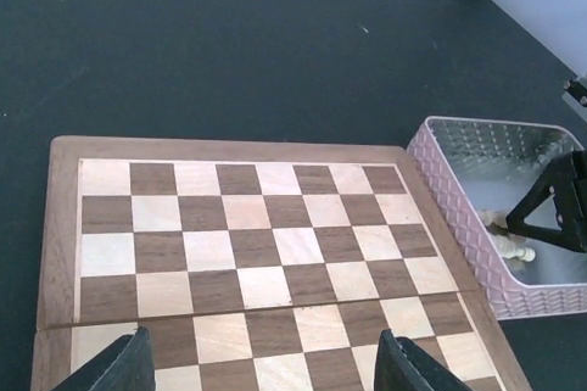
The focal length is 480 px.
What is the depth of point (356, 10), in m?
0.62
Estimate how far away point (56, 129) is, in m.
0.37
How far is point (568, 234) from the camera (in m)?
0.32
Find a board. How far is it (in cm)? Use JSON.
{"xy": [263, 260], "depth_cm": 30.8}
